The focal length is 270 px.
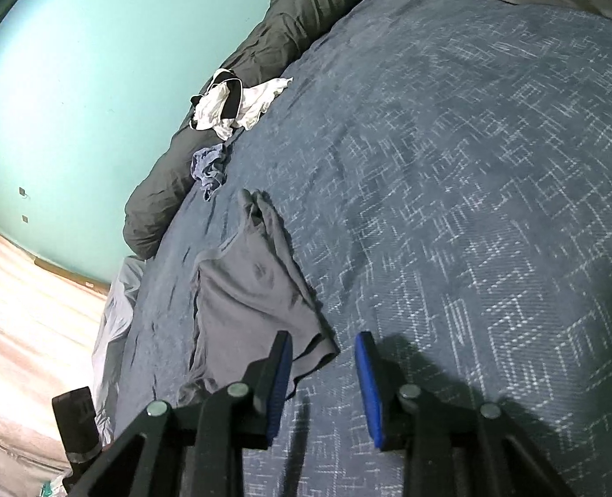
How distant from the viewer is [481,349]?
0.081 meters

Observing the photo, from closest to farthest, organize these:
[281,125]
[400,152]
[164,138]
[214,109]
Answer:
[400,152]
[281,125]
[214,109]
[164,138]

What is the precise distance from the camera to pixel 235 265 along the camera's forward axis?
0.316m

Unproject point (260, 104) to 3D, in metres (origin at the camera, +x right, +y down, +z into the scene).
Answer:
(-0.128, -0.392, 0.660)

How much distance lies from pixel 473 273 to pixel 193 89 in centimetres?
122.7

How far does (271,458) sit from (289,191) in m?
0.252

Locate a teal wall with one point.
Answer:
(82, 78)

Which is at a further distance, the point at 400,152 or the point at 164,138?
the point at 164,138

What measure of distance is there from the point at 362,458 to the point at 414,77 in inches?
11.28

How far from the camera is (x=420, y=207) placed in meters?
0.144

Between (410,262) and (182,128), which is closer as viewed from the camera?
(410,262)

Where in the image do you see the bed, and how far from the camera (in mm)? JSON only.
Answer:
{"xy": [478, 188], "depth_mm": 115}

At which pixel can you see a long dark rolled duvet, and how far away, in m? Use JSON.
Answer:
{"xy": [245, 70], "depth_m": 0.691}

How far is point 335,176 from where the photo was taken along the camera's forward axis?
0.230m

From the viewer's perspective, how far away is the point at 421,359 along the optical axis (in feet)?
0.341

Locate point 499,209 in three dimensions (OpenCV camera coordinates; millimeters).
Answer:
(87, -20, 100)

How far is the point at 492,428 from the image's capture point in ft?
0.163

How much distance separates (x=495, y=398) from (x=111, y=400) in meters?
1.392

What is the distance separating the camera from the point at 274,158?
0.379 metres

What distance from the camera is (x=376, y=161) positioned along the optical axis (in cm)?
19.2
